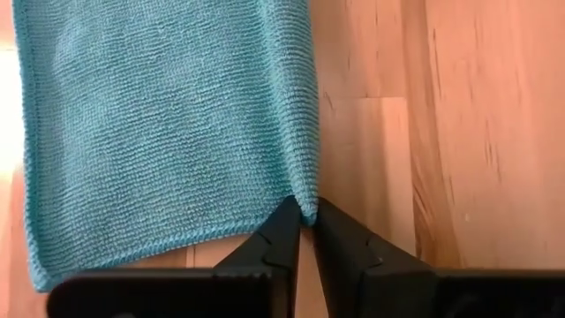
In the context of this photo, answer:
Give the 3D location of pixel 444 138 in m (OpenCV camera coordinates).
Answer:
(0.058, -0.008, 0.102)

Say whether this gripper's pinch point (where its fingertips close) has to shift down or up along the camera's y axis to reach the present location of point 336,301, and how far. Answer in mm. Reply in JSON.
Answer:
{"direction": "down", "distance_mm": 18}

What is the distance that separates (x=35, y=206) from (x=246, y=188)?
0.272 ft

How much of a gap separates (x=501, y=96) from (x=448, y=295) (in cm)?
9.6

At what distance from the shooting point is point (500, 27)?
0.103m

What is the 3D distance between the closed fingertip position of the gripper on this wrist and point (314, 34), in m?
0.069

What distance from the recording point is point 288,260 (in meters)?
0.060

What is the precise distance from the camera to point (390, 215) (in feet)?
0.334

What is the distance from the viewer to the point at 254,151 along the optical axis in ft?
0.340

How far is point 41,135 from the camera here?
11.5cm

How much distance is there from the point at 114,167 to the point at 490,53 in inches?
5.74

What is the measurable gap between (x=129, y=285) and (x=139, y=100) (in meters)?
0.094

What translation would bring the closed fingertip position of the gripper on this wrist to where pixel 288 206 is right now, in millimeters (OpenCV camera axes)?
(-9, -5, -17)

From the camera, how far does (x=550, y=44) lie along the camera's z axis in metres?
0.101

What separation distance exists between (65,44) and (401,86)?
13.7cm

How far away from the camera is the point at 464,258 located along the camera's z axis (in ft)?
0.319

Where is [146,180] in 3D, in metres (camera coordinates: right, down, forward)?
(-0.052, 0.007, 0.107)

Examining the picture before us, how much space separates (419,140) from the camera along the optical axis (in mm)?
103

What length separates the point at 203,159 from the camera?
105 millimetres

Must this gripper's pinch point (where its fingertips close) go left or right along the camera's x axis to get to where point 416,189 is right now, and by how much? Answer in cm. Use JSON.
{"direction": "right", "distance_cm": 3.7}

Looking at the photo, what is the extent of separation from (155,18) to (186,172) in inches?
2.56

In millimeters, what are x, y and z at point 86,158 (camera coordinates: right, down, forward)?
(-77, -1, 110)
